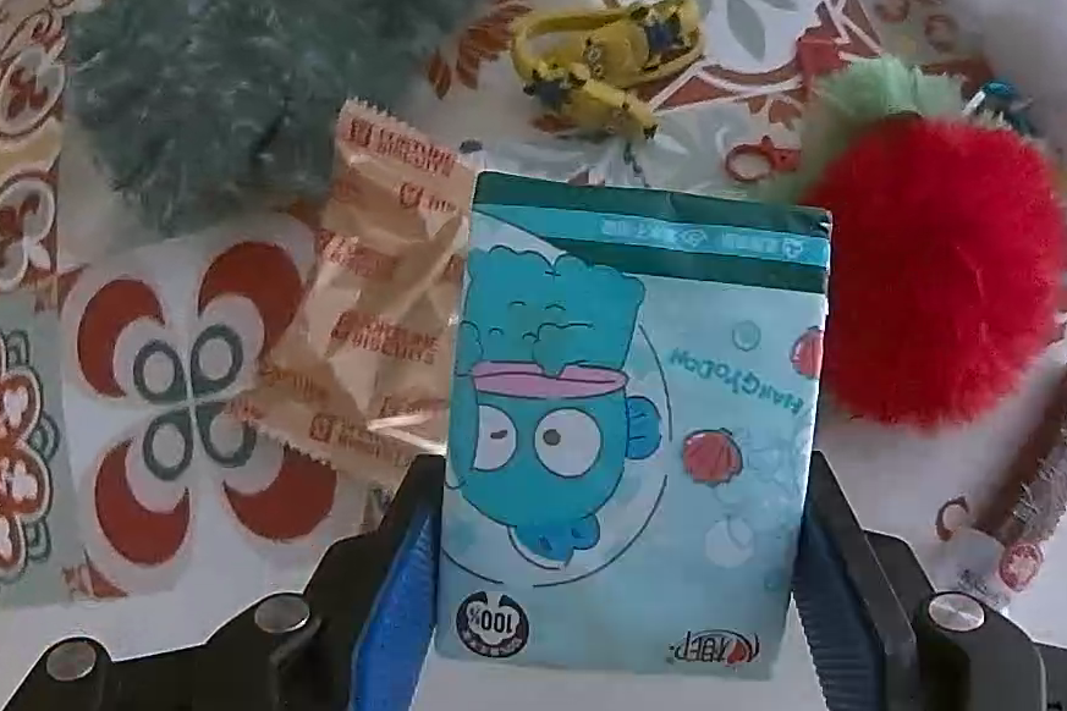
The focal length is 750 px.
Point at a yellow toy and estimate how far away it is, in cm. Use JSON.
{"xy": [608, 56], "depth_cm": 20.0}
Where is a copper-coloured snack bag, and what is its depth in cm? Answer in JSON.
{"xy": [369, 307], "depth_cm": 16.3}
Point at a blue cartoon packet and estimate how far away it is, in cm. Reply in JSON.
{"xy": [632, 441], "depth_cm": 10.0}
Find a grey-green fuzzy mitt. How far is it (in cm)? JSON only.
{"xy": [259, 50], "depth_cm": 18.1}
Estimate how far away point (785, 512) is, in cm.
10.0
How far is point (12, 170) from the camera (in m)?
0.196
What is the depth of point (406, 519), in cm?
9.6
